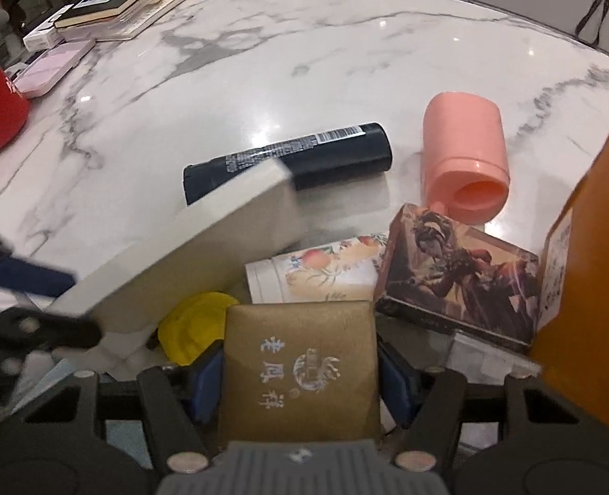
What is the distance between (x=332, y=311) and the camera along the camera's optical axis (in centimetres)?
13.5

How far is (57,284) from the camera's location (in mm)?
176

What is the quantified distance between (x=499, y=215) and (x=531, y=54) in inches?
10.34

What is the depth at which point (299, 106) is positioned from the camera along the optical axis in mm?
317

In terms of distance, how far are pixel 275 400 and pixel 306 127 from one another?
0.23 metres

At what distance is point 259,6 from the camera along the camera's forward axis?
452mm

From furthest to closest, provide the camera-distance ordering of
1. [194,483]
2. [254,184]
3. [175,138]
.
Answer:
[175,138] > [254,184] > [194,483]

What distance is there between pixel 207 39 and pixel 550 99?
38.7cm

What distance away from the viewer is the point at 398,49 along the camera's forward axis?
0.36 meters

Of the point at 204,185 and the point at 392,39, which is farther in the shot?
the point at 392,39

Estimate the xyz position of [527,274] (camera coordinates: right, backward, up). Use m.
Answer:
(0.123, -0.190, -0.014)

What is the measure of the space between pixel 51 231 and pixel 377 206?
260 millimetres

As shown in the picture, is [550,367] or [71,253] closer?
[550,367]

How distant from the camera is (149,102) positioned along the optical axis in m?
0.35

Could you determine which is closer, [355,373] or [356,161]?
[355,373]

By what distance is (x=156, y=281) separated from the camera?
184 mm

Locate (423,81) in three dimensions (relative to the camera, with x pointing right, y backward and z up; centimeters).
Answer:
(11.0, -32.5, 15.4)

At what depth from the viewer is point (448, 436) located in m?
0.06

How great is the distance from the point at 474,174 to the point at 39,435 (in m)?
0.22

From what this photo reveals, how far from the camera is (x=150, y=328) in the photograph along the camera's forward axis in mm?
204

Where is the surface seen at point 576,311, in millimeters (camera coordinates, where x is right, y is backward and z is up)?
(113, -132, -26)

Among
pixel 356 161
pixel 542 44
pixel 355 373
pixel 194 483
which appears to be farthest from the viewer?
pixel 542 44

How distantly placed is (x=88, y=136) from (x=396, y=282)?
1.085 feet
